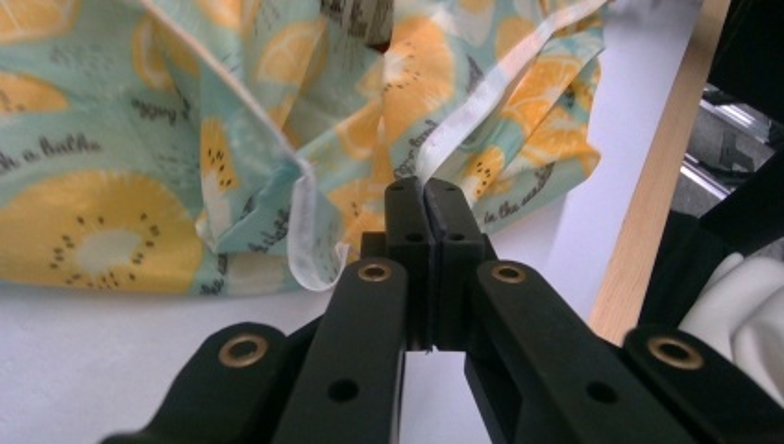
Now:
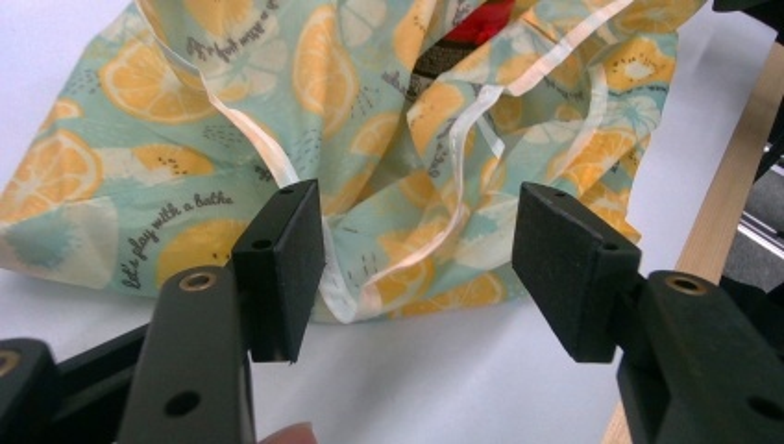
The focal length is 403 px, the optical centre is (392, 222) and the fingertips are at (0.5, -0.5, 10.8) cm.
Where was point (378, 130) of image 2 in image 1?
[291, 49]
